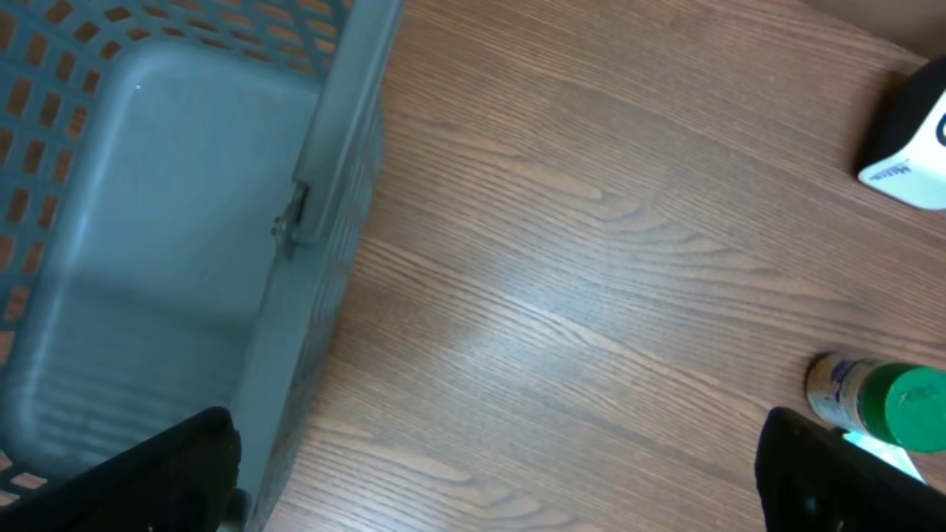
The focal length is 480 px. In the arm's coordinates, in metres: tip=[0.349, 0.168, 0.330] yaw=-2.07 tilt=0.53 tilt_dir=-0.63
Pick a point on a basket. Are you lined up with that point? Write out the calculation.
Basket: pixel (192, 132)
Where the gripper would land: (446, 329)
Gap right in the image ≈ -0.218 m
Gap up in the image ≈ 0.167 m
Image right, in the arm's axes = (cos(yaw), sin(yaw)) = (cos(-2.07), sin(-2.07)) = (-0.479, -0.878)
Image up, in the arm's axes = (-sin(yaw), cos(yaw)) = (0.878, -0.479)
Move = gap right × image right + gap up × image up = -0.218 × (-0.479, -0.878) + 0.167 × (0.878, -0.479) = (0.251, 0.111) m
Target = tip + move = (0.349, 0.168) + (0.251, 0.111) = (0.600, 0.279) m
Distance to move = √(0.251² + 0.111²) = 0.274 m
Lined up (within 0.02 m)? 0.274 ≥ 0.02, so no
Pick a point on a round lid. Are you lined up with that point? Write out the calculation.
Round lid: pixel (914, 401)
Where the gripper would land: (446, 329)
Gap right in the image ≈ 0.359 m
Gap up in the image ≈ -0.049 m
Image right, in the arm's axes = (cos(yaw), sin(yaw)) = (cos(-2.07), sin(-2.07)) = (-0.479, -0.878)
Image up, in the arm's axes = (-sin(yaw), cos(yaw)) = (0.878, -0.479)
Move = gap right × image right + gap up × image up = 0.359 × (-0.479, -0.878) + (-0.049) × (0.878, -0.479) = (-0.215, -0.292) m
Target = tip + move = (0.349, 0.168) + (-0.215, -0.292) = (0.134, -0.124) m
Distance to move = √((-0.215)² + (-0.292)²) = 0.363 m
Lined up (within 0.02 m)? 0.363 ≥ 0.02, so no
